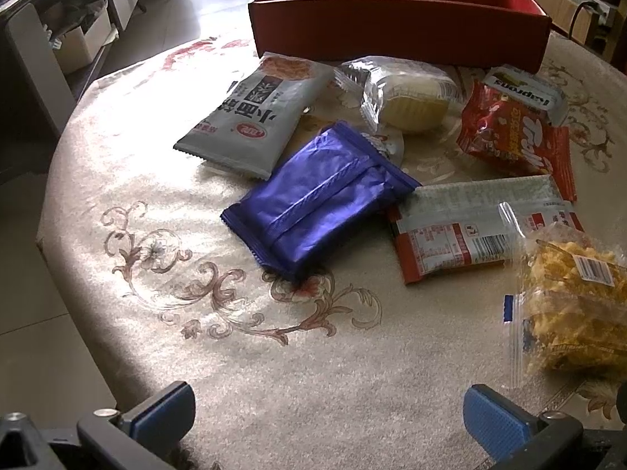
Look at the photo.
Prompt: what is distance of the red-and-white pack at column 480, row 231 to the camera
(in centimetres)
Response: Somewhere near 23.3 centimetres.

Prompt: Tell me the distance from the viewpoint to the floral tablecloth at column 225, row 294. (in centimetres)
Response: I'd say 23.1 centimetres.

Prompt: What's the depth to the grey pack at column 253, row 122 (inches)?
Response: It's roughly 10.4 inches from the lens.

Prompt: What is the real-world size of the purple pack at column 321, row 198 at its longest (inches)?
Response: close to 4.0 inches

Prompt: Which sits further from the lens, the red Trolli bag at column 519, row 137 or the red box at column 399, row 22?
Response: My answer is the red box.

